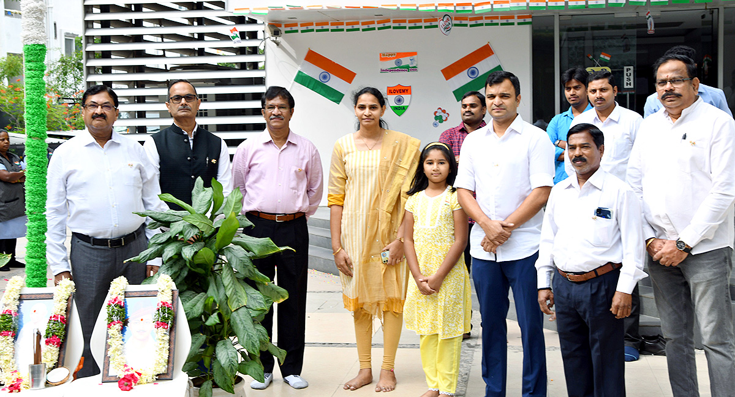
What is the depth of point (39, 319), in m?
2.85
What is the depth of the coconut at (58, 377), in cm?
275.8
